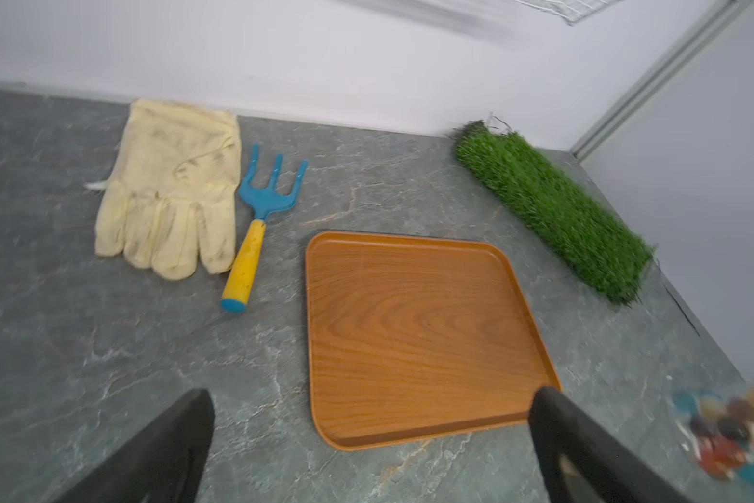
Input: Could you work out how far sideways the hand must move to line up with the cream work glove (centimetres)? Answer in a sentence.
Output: Seen from the wrist camera, the cream work glove is offset from the fingertips by 22.6cm left.
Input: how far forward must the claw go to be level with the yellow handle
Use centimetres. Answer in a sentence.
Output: Looking down the gripper's axis, the fingertips are behind the yellow handle by 27.0cm.
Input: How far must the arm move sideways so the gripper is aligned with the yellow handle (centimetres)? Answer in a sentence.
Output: For the fingers to line up with the yellow handle, the hand should shift 12.2cm left.
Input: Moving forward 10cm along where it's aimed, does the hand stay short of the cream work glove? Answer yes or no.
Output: Yes
